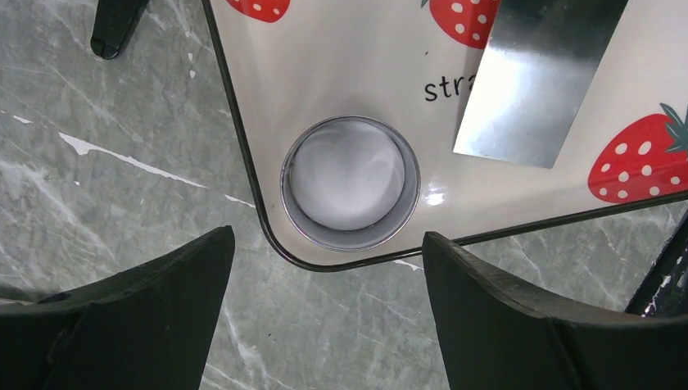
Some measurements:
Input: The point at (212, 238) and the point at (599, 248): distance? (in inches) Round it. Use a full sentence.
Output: In the real scene, the point at (212, 238) and the point at (599, 248) are separated by 11 in, point to point.
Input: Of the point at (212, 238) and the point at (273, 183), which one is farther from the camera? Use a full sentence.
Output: Checking the point at (273, 183) against the point at (212, 238), the farther from the camera turns out to be the point at (273, 183).
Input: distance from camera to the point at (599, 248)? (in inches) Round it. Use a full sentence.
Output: The distance between the lens and the point at (599, 248) is 10 in.
